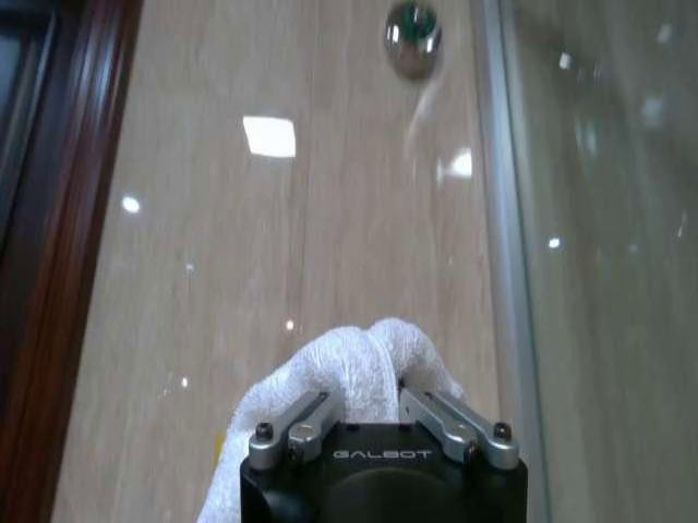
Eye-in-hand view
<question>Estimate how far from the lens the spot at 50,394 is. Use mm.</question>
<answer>About 334 mm from the camera.</answer>
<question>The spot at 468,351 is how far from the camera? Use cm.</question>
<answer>Roughly 39.0 cm from the viewpoint.</answer>
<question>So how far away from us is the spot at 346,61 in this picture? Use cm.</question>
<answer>The camera is 45.2 cm from the spot at 346,61.</answer>
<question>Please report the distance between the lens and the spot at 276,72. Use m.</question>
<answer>Somewhere near 0.440 m.</answer>
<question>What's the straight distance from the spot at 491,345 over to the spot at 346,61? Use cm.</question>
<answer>Roughly 31.4 cm in a straight line.</answer>
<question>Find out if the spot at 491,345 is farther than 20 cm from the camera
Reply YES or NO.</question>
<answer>YES.</answer>
